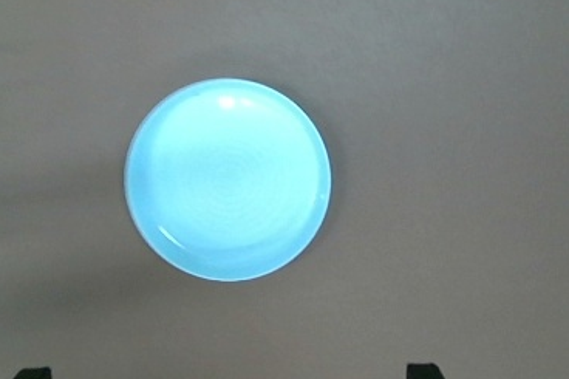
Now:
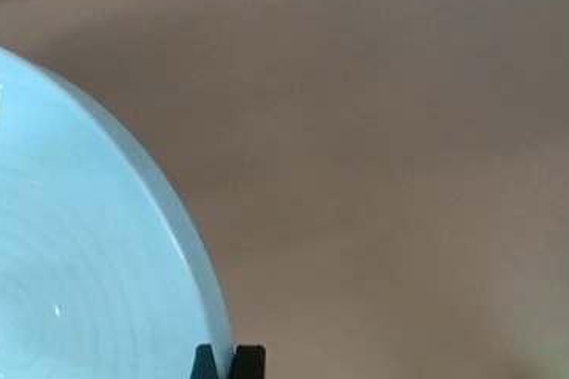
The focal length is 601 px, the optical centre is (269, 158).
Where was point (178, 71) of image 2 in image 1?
[37, 323]
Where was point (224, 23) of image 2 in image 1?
[79, 293]
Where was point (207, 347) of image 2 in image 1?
on the gripper
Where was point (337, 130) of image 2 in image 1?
out of view
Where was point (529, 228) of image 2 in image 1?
out of view
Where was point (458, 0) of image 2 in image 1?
[254, 303]
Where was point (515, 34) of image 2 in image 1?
[295, 333]
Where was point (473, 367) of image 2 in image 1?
out of view
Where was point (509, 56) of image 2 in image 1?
[291, 349]
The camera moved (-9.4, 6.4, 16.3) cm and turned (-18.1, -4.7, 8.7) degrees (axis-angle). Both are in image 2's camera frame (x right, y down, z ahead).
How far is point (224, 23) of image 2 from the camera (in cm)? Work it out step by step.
Same point in image 1: (79, 293)
Lens distortion: small
With the camera's turn undone = (79, 293) rotated by (18.1, 4.7, -8.7) degrees = (144, 123)
Disparity in y = 123 - 23 = 100 px
Pixels from centre = 123 - 158 = -35 px
Depth = (focal length × move down - pixels from centre × move ahead) / disparity = (601 × 6.4 - (-35) × 16.3) / 100 = (3846.4 - (-570.5)) / 100 = 4416.9 / 100 = 44.2 cm
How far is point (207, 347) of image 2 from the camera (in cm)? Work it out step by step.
Same point in image 1: it moves with the camera, so can't triangulate
Estimated depth ≈ 15.3 cm
